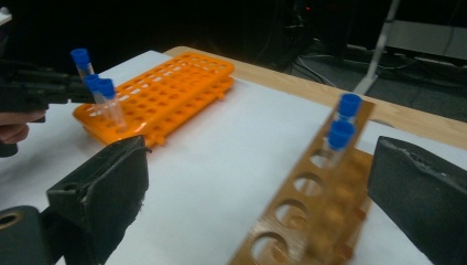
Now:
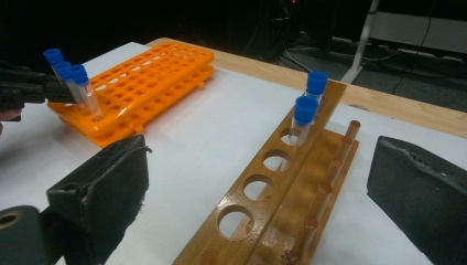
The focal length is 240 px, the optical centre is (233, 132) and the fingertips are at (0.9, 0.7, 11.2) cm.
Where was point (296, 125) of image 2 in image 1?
[328, 148]
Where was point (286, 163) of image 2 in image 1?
[318, 187]
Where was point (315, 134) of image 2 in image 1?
[346, 156]
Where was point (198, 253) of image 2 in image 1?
out of view
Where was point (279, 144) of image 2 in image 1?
[309, 166]
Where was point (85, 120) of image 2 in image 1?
[109, 131]
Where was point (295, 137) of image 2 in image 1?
[326, 159]
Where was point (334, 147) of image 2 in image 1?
[360, 166]
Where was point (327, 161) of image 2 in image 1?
[354, 181]
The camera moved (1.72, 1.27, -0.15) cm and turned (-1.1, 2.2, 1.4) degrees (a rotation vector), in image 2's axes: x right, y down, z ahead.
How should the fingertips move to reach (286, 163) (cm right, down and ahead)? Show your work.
In image 1: (318, 187)
Lens distortion: small
Corrected for the turn = (318, 187) rotated by (1.1, -2.2, -1.4) degrees = (309, 180)
Parallax in x = 309 − 286 = 23 px
Pixels from centre = 309 − 233 = 76 px
Depth = (focal length × move right − pixels from centre × move ahead) ÷ parallax = (240 × 1.72 − 76 × (-0.15)) ÷ 23 = (412.8 − (-11.4)) ÷ 23 = 424.2 ÷ 23 = 18.4 cm
Right of the camera = (x − centre x) × depth ÷ focal length = (286 − 233) × 18.4 ÷ 240 = 4.1 cm
Down from the camera = (y − centre y) × depth ÷ focal length = (163 − 132) × 18.4 ÷ 240 = 2.4 cm
Offset = (right, down, depth) − fingertips = (4.1, 2.4, 18.4) − (0.9, 0.7, 11.2) = (3.2, 1.7, 7.2) cm
Between the fingers? no
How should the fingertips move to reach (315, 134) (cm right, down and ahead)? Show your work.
In image 1: (346, 156)
Lens distortion: small
Corrected for the turn = (346, 156) rotated by (1.1, -2.2, -1.4) degrees = (335, 148)
Parallax in x = 335 − 315 = 20 px
Pixels from centre = 335 − 233 = 102 px
Depth = (focal length × move right − pixels from centre × move ahead) ÷ parallax = (240 × 1.72 − 102 × (-0.15)) ÷ 20 = (412.8 − (-15.3)) ÷ 20 = 428.1 ÷ 20 = 21.4 cm
Right of the camera = (x − centre x) × depth ÷ focal length = (315 − 233) × 21.4 ÷ 240 = 7.3 cm
Down from the camera = (y − centre y) × depth ÷ focal length = (134 − 132) × 21.4 ÷ 240 = 0.2 cm
Offset = (right, down, depth) − fingertips = (7.3, 0.2, 21.4) − (0.9, 0.7, 11.2) = (6.4, -0.5, 10.2) cm
Between the fingers? no
